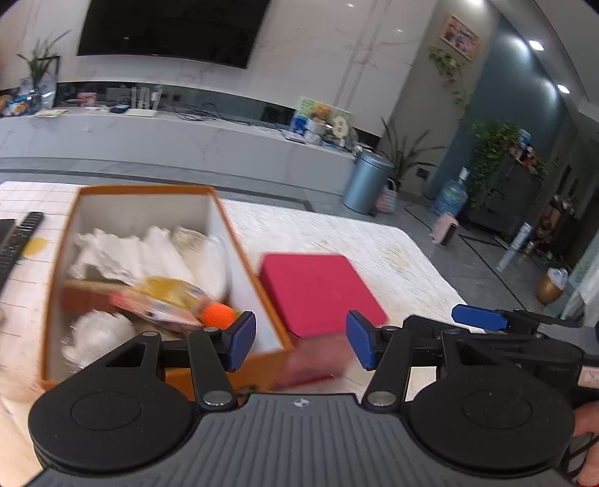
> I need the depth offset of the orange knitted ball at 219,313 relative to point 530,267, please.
Approx. -2.24 m
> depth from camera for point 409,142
Approx. 2.11 m
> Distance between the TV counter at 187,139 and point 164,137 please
Approx. 0.14 m
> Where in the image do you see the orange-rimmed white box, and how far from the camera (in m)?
240,259, 0.31 m
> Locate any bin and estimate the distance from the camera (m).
365,184, 1.76 m
